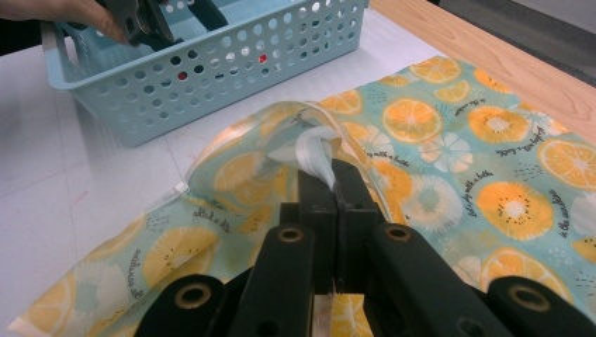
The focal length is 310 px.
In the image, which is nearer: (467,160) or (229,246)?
(229,246)

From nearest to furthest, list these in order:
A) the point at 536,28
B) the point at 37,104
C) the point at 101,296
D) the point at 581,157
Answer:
1. the point at 101,296
2. the point at 581,157
3. the point at 37,104
4. the point at 536,28

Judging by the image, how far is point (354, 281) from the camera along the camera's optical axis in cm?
7.9

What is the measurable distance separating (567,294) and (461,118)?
0.482 feet

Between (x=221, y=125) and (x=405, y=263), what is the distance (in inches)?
10.17

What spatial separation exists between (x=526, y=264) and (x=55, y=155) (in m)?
0.401

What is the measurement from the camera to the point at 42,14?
9.96 inches

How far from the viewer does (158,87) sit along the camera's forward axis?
25.2 centimetres

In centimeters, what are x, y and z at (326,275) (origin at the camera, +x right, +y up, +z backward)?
(0.8, -2.8, -8.0)

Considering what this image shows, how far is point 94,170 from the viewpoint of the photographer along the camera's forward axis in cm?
27.7

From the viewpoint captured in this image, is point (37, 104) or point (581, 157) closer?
point (581, 157)

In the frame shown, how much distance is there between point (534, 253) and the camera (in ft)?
0.652

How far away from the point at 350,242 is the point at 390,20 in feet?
1.229

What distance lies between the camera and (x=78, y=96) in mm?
223

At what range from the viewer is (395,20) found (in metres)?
0.411

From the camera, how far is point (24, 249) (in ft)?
0.777

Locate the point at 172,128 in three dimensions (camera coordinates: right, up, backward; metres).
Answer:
(-0.119, 0.038, -0.291)
